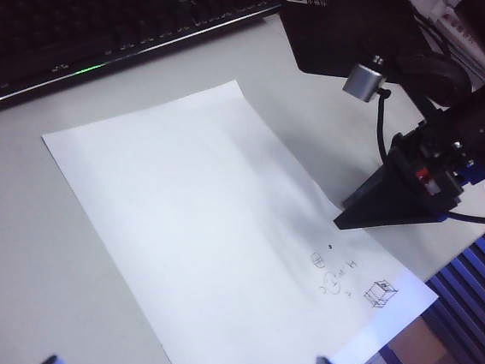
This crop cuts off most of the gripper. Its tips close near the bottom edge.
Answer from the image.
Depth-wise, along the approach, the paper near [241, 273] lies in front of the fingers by 185 mm.
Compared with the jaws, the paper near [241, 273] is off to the right.
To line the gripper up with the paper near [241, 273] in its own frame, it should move 21 mm right and 121 mm down.
